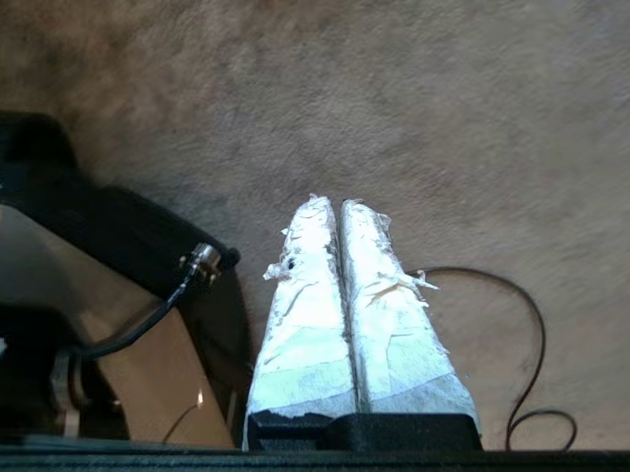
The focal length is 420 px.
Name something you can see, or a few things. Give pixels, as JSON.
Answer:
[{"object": "thin black cable", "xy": [537, 368]}]

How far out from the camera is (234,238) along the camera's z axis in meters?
0.599

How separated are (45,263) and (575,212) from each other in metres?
0.632

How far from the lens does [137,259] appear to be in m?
0.348

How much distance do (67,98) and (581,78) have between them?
0.609 m

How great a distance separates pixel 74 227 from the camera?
1.081 ft

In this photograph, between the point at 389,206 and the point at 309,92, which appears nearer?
the point at 309,92

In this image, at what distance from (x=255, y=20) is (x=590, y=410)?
89.4 cm

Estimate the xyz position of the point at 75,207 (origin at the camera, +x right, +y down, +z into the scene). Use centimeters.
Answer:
(-19.8, -2.3, 34.1)

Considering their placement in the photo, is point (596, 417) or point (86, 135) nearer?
point (86, 135)

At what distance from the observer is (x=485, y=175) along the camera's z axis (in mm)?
556

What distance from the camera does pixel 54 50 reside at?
474mm

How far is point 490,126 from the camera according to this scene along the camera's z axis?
525mm

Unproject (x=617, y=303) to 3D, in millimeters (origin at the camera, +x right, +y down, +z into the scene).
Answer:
(477, 107, 679)

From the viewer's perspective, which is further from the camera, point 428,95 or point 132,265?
point 428,95

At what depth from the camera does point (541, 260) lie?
63.2 cm

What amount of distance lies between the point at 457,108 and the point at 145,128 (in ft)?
1.255

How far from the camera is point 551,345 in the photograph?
72.5 centimetres
